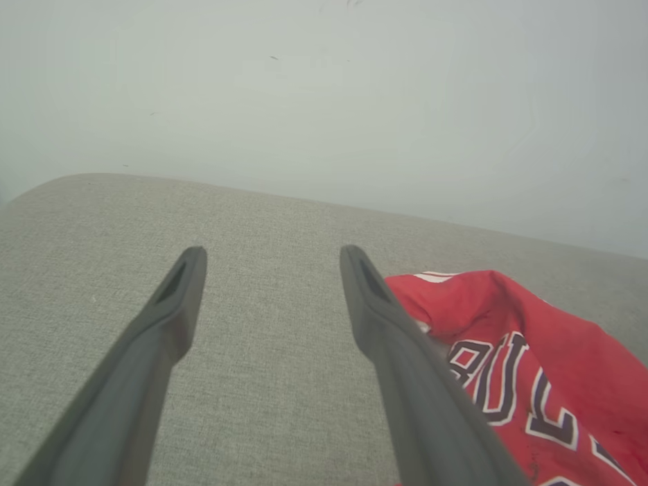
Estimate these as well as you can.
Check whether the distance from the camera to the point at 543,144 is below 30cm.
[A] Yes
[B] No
[B] No
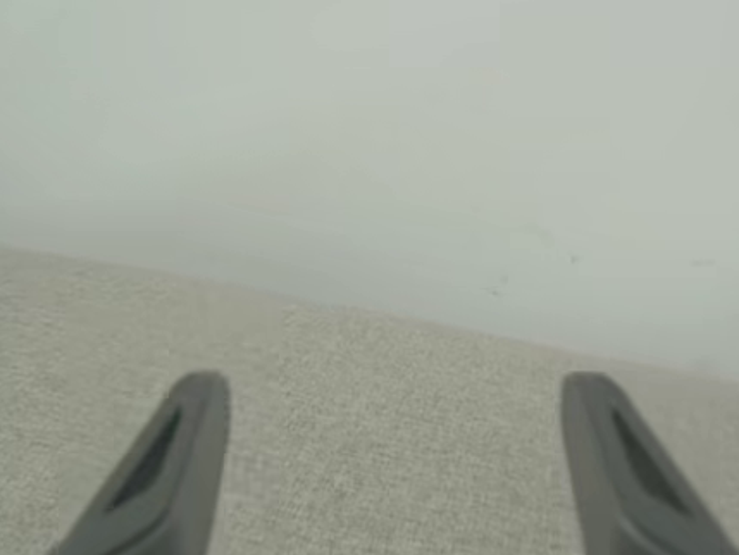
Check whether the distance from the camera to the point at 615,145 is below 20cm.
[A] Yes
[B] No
[B] No
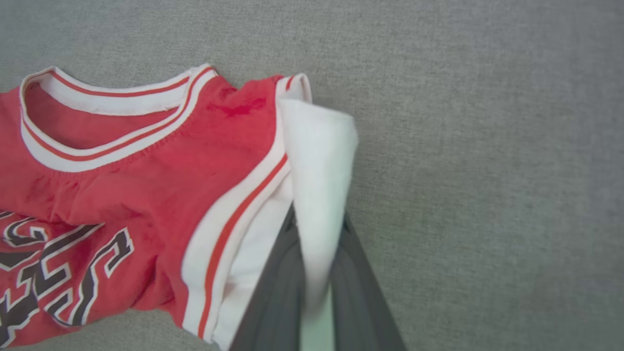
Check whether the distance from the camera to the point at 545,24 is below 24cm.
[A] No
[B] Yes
[B] Yes
